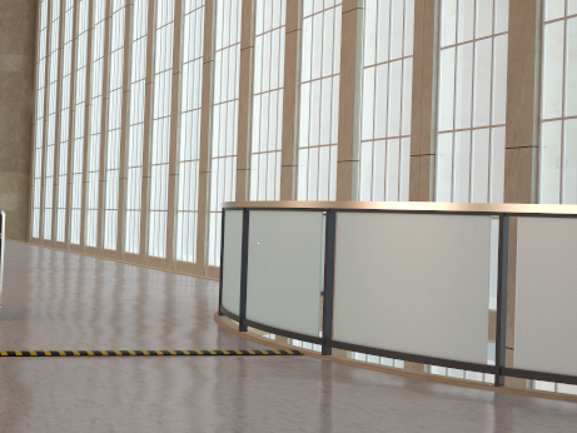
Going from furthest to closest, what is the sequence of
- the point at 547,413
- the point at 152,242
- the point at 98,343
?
1. the point at 152,242
2. the point at 98,343
3. the point at 547,413

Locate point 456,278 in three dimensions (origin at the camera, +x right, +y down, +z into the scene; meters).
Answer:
(1.65, 0.61, 11.25)

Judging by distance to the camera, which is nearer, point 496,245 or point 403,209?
point 403,209

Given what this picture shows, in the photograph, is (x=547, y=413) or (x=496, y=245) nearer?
(x=547, y=413)

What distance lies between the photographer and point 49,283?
23.3 m

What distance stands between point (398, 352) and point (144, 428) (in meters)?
4.34

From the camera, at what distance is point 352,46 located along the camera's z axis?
2573 cm

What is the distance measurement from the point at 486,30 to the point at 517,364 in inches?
451

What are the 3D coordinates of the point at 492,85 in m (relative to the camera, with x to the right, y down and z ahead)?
(3.72, -2.41, 20.78)

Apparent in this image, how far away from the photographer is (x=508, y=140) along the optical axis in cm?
2006

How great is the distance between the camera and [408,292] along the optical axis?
11668mm

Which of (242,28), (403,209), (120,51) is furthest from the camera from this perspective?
(120,51)

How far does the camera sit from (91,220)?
161 feet

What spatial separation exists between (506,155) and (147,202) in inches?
881

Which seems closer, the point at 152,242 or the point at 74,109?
the point at 152,242

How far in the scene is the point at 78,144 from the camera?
5200 cm

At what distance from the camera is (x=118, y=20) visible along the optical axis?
45.9m

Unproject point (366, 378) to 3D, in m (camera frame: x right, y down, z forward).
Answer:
(0.75, 1.60, 11.13)

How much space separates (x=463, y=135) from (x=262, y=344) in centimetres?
933

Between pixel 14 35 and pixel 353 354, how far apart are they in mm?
42502

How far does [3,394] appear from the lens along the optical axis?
9.08m

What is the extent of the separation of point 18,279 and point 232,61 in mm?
11776

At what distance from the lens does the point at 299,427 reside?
329 inches
